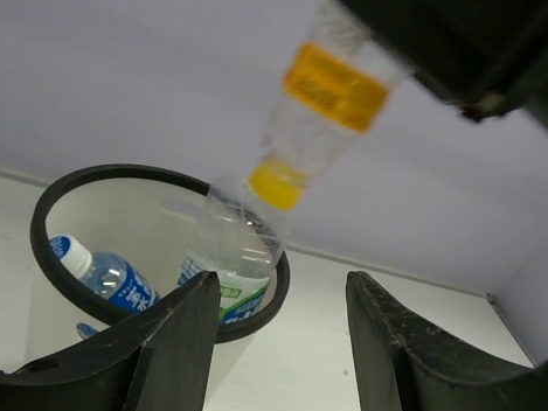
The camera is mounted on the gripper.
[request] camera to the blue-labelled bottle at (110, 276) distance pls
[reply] It's roughly 36.1 cm from the lens.
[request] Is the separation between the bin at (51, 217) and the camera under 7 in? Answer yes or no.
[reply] no
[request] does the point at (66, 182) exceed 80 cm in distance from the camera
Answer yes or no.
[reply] no
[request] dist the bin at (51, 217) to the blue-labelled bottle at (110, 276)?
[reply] Estimated: 6.2 cm.
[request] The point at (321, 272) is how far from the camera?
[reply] 85.3 cm, roughly.
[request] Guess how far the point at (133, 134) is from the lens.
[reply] About 75.1 cm from the camera.
